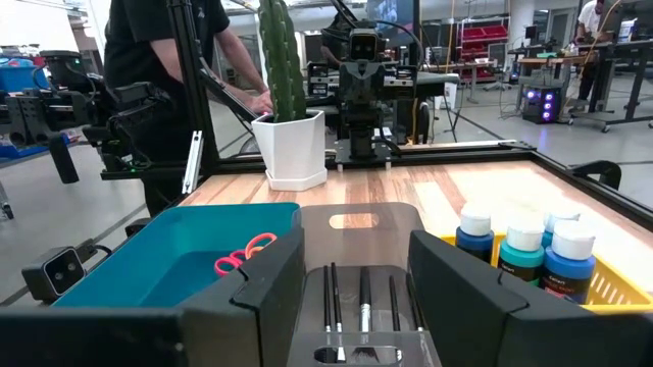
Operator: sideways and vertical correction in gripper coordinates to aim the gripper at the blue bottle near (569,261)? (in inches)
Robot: right by 7.1 inches, down by 3.6 inches
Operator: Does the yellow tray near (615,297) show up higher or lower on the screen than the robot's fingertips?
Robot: lower
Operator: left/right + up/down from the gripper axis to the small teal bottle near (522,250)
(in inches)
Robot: right by 6.1 inches, down by 3.6 inches
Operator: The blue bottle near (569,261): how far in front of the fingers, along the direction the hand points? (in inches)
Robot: 5.0 inches
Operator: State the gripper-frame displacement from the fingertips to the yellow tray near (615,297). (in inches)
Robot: right by 9.3 inches, down by 5.2 inches, forward by 5.3 inches
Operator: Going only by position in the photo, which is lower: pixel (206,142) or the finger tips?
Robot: the finger tips
